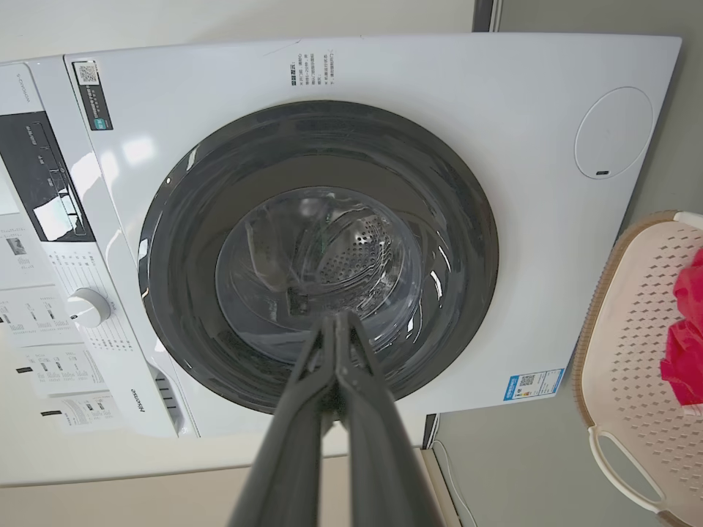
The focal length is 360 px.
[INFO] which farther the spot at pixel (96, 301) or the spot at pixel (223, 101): The spot at pixel (96, 301)
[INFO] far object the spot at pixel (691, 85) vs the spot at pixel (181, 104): The spot at pixel (691, 85)
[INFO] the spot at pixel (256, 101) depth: 43.1 cm
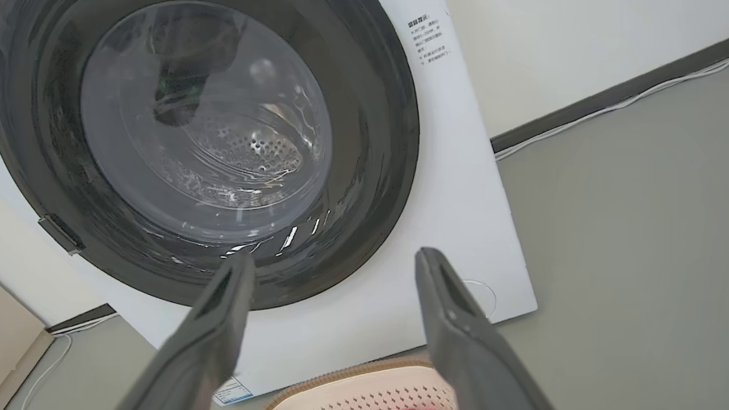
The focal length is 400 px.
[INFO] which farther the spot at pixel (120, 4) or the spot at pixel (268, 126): The spot at pixel (268, 126)
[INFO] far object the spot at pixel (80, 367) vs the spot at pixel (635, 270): The spot at pixel (80, 367)
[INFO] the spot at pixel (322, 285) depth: 58.7 cm
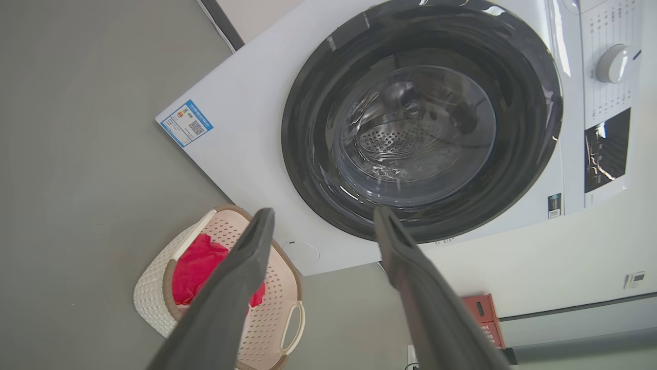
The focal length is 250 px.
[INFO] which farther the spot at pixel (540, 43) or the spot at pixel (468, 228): The spot at pixel (468, 228)
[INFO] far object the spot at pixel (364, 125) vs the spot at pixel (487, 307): The spot at pixel (487, 307)
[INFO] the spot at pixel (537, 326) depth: 202.6 cm
